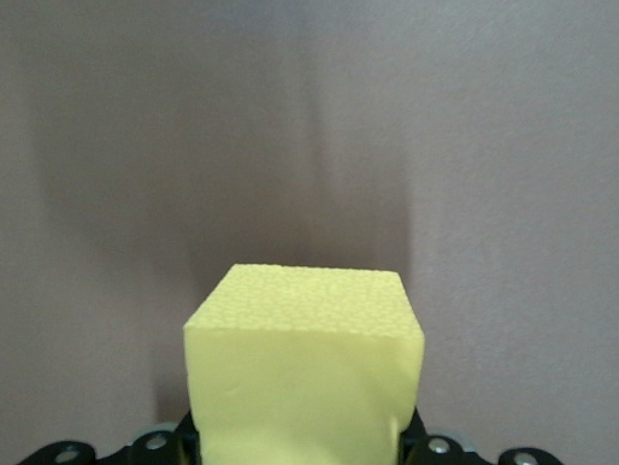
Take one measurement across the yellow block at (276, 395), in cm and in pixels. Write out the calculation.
Physical size ≈ 5.6 cm
Opposite edges: (189, 395), (416, 395)
Size in the image = 416 − 189 = 227 px
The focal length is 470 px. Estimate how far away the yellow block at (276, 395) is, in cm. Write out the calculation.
Distance = focal length × physical size ÷ size in the image = 470 × 5.6 ÷ 227 = 11.6 cm
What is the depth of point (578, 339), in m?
0.19
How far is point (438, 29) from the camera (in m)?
0.17
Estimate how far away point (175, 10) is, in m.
0.17
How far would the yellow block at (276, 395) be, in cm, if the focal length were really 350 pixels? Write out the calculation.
Distance = focal length × physical size ÷ size in the image = 350 × 5.6 ÷ 227 = 8.6 cm
